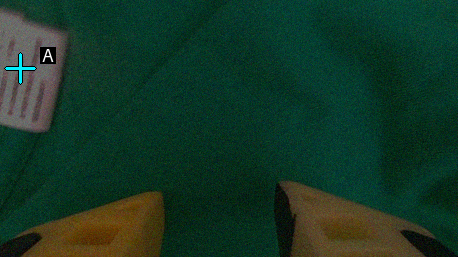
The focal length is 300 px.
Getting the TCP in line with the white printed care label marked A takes 0.059 m to the left and 0.038 m up.
